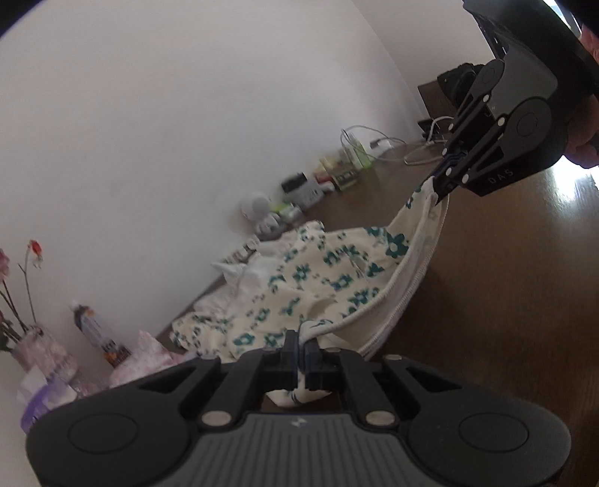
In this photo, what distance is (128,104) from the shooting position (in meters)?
0.500

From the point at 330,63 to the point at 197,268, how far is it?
90.5cm

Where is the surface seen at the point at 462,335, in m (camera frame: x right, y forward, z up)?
(0.126, 0.185, -0.050)

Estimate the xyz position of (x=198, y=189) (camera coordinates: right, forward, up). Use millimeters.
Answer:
(-248, 631, 200)

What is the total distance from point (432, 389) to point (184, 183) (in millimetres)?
670

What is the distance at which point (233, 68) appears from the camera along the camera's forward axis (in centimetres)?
64.7

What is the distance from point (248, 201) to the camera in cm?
68.6

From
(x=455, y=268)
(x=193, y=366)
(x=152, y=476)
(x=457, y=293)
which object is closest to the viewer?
(x=152, y=476)

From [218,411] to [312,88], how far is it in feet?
3.300

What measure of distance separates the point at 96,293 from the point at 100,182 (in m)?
0.249

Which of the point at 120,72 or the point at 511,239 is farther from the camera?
the point at 120,72

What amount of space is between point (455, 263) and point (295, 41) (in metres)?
0.991

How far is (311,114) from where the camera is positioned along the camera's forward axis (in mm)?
814

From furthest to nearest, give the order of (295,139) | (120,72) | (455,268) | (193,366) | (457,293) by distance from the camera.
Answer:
(295,139)
(120,72)
(455,268)
(457,293)
(193,366)

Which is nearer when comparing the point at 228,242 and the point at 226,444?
the point at 226,444

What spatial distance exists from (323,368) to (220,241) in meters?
0.616

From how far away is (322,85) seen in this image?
83.6 cm

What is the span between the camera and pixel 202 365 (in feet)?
0.286

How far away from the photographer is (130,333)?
0.538 metres

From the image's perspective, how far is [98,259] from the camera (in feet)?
1.629

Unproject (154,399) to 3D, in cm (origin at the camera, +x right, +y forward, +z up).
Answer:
(-3.9, 6.3, -3.5)

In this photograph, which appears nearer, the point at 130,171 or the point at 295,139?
the point at 130,171

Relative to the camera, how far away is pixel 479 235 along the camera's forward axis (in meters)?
0.261
